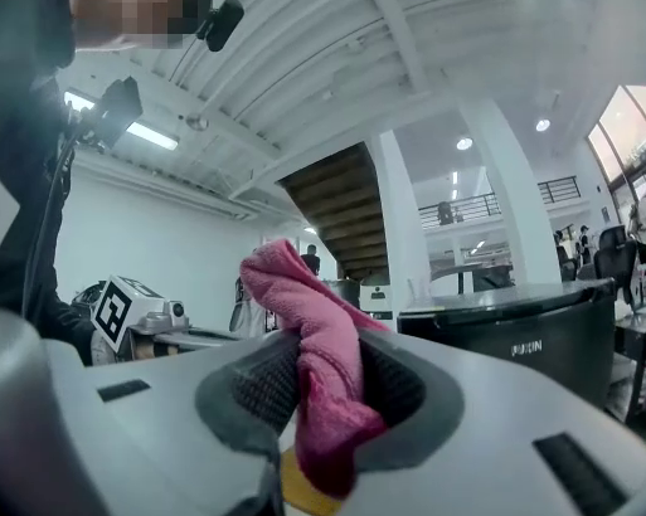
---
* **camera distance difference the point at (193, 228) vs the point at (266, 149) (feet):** 2.5
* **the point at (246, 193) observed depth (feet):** 9.3
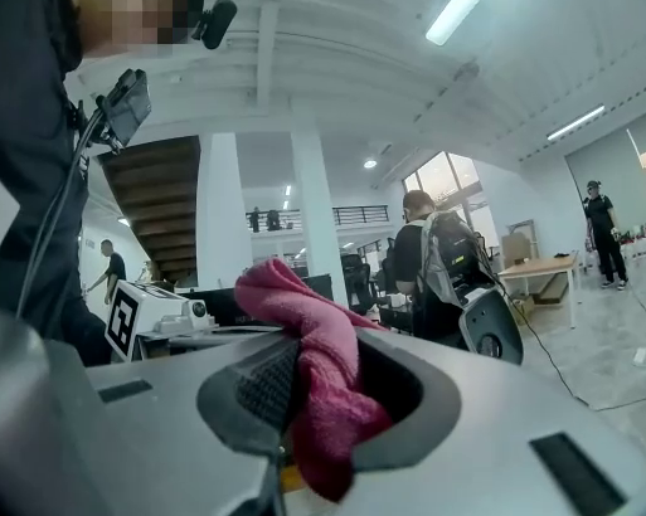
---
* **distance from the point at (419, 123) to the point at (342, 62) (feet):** 4.4
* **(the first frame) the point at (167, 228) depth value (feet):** 7.8
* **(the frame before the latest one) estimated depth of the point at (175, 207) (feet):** 8.2
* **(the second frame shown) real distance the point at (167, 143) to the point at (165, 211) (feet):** 3.1
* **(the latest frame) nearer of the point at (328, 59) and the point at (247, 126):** point at (328, 59)
